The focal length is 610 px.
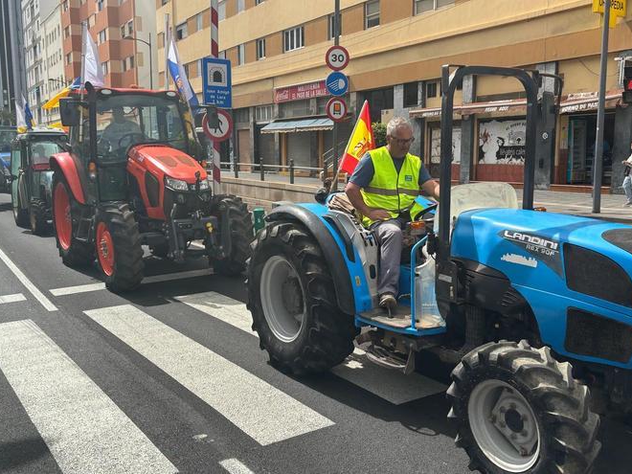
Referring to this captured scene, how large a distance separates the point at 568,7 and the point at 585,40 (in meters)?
1.25

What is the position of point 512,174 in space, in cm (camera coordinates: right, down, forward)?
(708, -224, 2181)

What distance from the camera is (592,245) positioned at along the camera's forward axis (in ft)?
9.84

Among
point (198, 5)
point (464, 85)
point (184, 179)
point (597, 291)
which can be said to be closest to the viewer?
point (597, 291)

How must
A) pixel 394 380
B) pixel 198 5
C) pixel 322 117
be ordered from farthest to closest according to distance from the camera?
1. pixel 198 5
2. pixel 322 117
3. pixel 394 380

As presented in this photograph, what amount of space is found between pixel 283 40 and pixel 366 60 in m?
7.69

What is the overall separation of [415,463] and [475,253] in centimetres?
123

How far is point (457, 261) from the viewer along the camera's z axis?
3582mm

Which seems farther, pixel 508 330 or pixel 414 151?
pixel 414 151

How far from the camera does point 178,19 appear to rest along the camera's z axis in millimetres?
45181

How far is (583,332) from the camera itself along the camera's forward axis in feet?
9.99

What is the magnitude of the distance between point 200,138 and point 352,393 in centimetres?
623

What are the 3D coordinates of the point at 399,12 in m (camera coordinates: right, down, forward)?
(3.49, -9.32, 25.28)

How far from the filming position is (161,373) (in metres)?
4.90

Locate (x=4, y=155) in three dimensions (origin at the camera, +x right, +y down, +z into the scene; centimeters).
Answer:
(-1029, -269, 2026)

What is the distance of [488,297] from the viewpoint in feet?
11.2

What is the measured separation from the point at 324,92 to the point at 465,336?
27.2m

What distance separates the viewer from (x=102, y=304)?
7161 millimetres

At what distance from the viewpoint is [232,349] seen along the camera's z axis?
18.0 ft

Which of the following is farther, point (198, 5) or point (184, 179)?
point (198, 5)

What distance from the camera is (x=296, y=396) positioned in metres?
4.36

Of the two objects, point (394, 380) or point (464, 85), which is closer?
point (394, 380)

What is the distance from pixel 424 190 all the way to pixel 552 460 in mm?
2345
